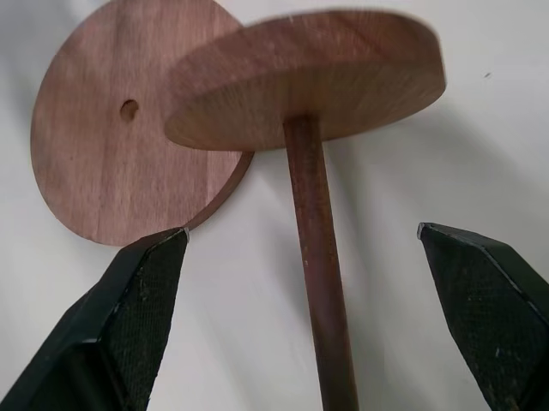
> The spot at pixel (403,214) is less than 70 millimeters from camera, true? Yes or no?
No.
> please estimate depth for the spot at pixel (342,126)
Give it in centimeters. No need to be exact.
~13 centimeters.
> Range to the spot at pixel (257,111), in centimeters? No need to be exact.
~10 centimeters.
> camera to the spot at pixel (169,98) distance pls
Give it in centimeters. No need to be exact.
~9 centimeters.
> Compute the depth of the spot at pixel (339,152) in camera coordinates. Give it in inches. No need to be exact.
~6 inches.
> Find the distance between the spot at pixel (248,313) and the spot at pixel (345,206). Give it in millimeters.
~68 millimeters.
